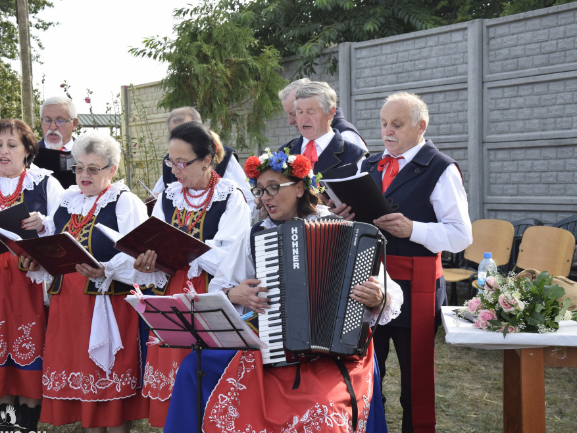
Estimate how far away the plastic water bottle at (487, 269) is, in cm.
329.9
